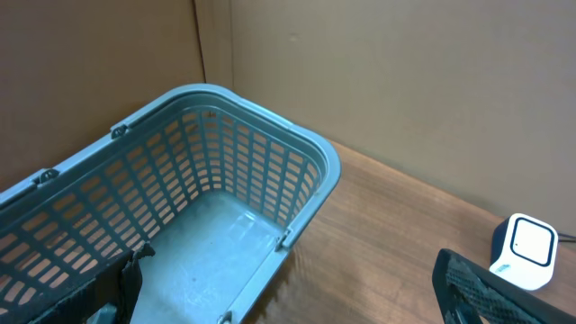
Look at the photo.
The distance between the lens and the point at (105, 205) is 44 cm.
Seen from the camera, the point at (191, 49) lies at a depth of 70 cm.
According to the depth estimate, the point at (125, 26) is 54 cm from the camera.
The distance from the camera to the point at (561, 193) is 61 cm.
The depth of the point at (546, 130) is 55 cm.
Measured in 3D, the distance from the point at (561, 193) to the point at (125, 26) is 94 cm.
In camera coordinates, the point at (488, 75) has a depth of 54 cm.
